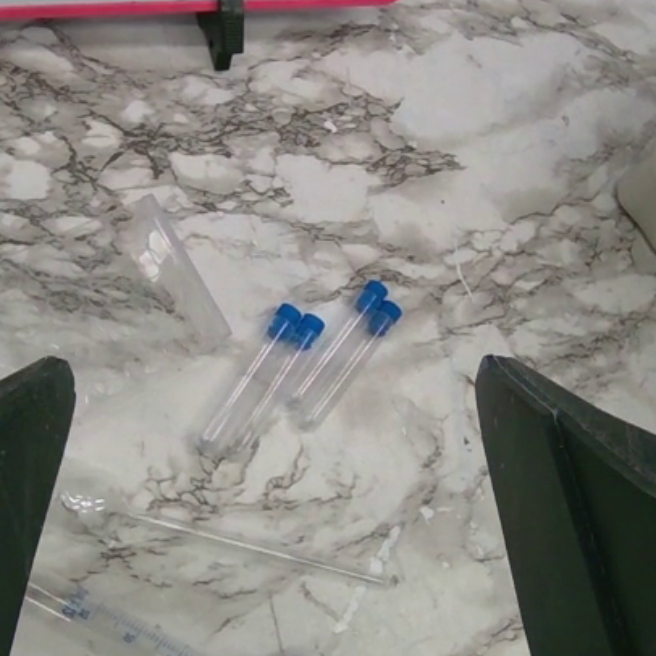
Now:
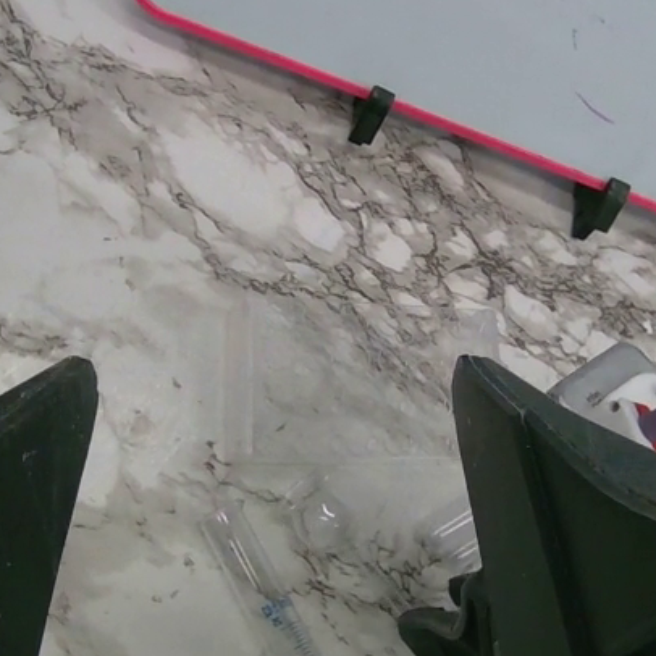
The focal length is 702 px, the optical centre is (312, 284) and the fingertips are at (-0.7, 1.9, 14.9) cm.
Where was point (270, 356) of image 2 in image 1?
out of view
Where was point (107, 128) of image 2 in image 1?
out of view
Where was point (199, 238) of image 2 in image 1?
out of view
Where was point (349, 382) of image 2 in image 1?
[43, 340]
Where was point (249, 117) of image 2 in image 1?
out of view
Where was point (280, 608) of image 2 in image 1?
[80, 600]
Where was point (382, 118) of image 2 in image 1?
out of view
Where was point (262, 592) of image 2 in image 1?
[56, 595]
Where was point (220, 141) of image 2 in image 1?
out of view
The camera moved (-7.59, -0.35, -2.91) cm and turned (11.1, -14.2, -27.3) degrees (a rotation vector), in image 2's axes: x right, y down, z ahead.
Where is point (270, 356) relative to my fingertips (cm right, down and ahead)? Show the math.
In image 1: out of view, so can't triangulate
Depth: about 35.5 cm
Right of the camera = (x - centre x) * depth / focal length = (270 - 312) * 35.5 / 702 = -2.1 cm
Down from the camera = (y - centre y) * depth / focal length = (356 - 284) * 35.5 / 702 = 3.6 cm
From the fingertips = (right, down, depth) - fingertips = (-2.1, 3.6, 35.5) - (-0.7, 1.9, 14.9) = (-1.4, 1.7, 20.6) cm
If I closed now, would that point be between the fingertips? no
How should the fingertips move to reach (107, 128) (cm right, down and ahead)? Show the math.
In image 1: out of view, so can't triangulate
Depth: about 36.7 cm
Right of the camera = (x - centre x) * depth / focal length = (107 - 312) * 36.7 / 702 = -10.7 cm
Down from the camera = (y - centre y) * depth / focal length = (128 - 284) * 36.7 / 702 = -8.2 cm
From the fingertips = (right, down, depth) - fingertips = (-10.7, -8.2, 36.7) - (-0.7, 1.9, 14.9) = (-10.0, -10.1, 21.8) cm
If I closed now, would that point be between the fingertips? no
